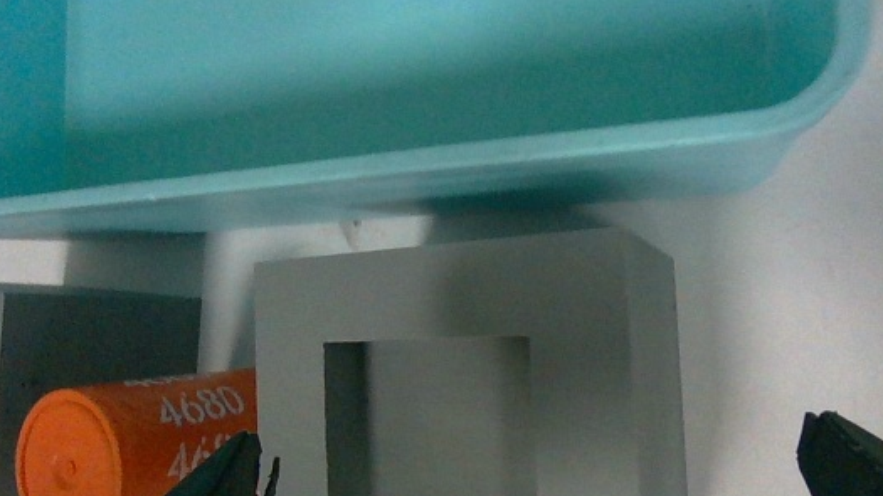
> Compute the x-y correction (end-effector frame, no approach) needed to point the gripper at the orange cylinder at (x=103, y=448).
Left: 10.5 cm / down: 6.2 cm
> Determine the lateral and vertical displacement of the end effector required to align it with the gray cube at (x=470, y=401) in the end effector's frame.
Left: 0.4 cm / down: 2.9 cm
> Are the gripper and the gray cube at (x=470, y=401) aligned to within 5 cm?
Yes
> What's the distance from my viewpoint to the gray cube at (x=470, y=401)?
About 15.2 cm
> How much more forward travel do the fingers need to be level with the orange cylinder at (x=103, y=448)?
About 6.2 cm
